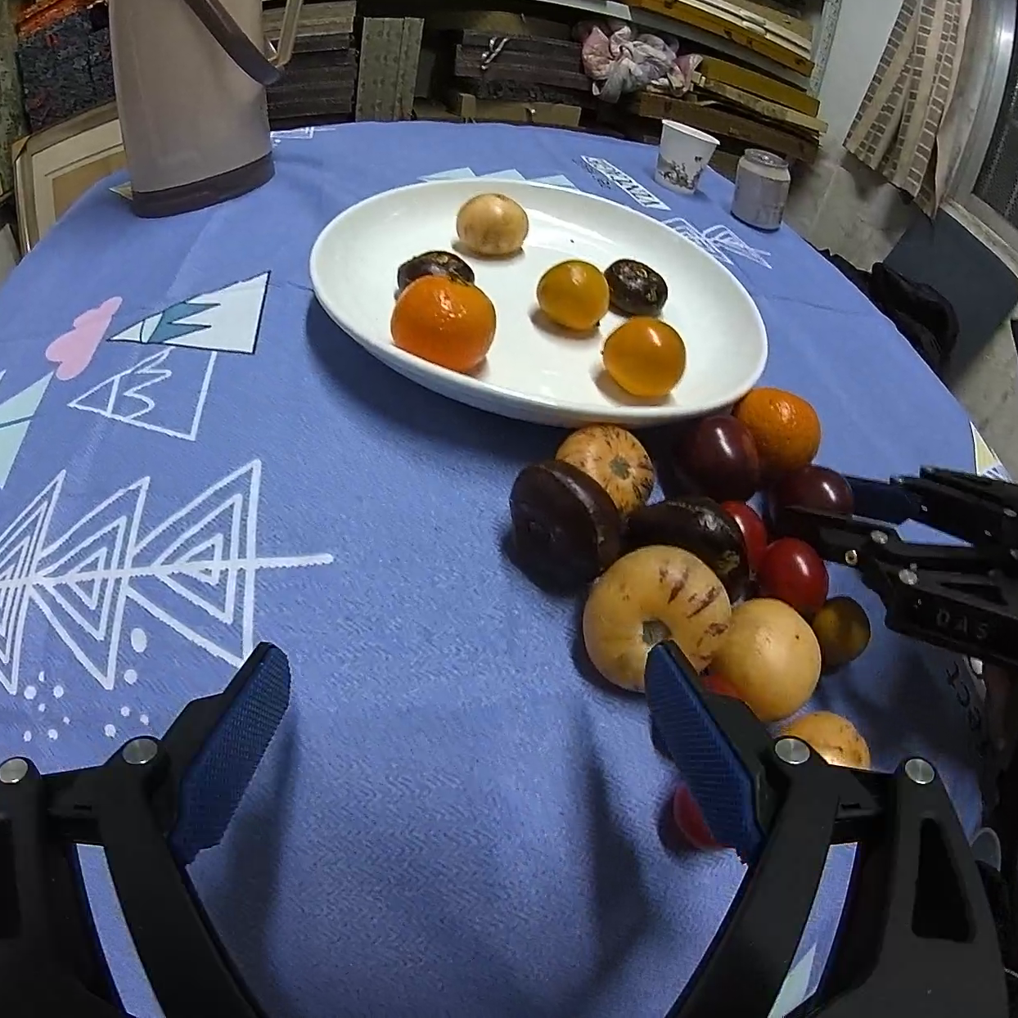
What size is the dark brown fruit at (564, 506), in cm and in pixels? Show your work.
True size ~ 4.2 cm
Edge pixels: (560, 461), (572, 588)
Size in the image = sqrt((572 - 560)**2 + (588 - 461)**2) = 128 px
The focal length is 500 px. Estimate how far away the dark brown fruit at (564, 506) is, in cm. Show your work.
Distance from the camera = focal length * true size / size in the image = 500 * 4.2 / 128 = 16.4 cm
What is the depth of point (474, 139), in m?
0.507
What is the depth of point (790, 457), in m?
0.189
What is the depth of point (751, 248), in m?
0.406
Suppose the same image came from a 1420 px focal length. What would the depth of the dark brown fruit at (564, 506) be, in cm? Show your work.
Distance from the camera = focal length * true size / size in the image = 1420 * 4.2 / 128 = 46.6 cm
